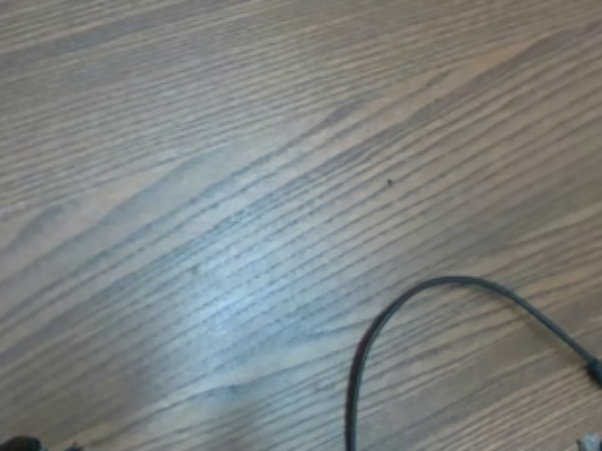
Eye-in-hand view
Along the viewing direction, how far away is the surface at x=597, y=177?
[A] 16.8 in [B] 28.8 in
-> A
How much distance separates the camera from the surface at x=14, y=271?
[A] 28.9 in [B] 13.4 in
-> B
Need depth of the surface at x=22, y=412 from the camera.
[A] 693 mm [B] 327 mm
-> B
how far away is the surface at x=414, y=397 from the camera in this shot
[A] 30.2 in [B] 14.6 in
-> B
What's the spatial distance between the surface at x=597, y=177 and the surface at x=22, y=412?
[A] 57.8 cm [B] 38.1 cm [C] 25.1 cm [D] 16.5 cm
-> B
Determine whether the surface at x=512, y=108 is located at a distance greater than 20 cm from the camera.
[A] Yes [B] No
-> A
